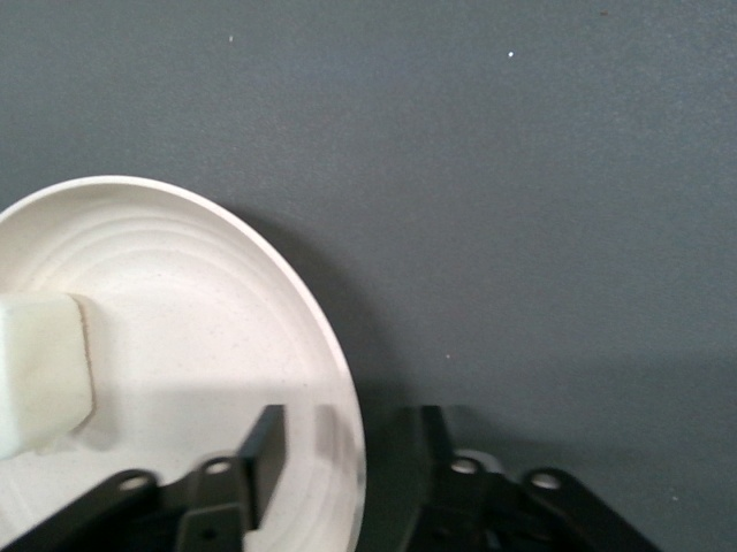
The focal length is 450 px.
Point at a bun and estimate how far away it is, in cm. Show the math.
Pixel: (40, 368)
Edge pixels: (47, 293), (47, 445)
Size in pixels = 445 - 293 = 152 px
Real size ≈ 6.0 cm
Depth = focal length × real size / size in pixels = 450 × 6.0 / 152 = 17.8 cm
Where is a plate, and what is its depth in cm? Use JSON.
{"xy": [196, 299], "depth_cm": 18.2}
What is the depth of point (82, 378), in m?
0.187
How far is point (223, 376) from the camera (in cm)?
18.0
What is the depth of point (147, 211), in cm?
17.8
